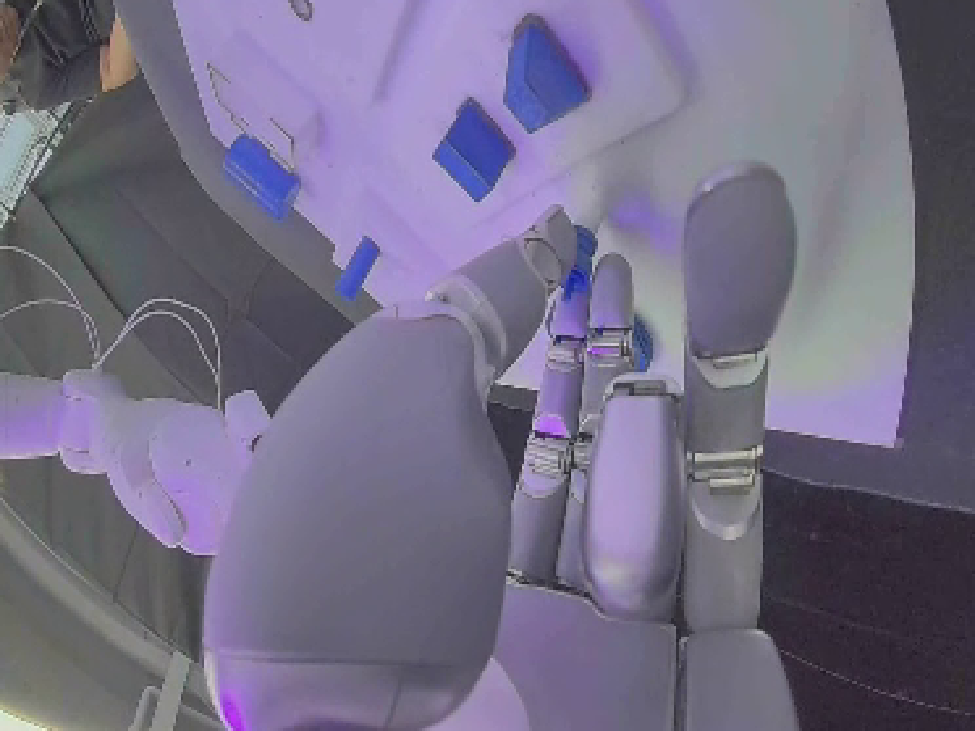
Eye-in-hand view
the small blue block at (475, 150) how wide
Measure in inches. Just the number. 0.8
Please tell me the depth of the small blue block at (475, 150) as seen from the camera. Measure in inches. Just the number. 4.2
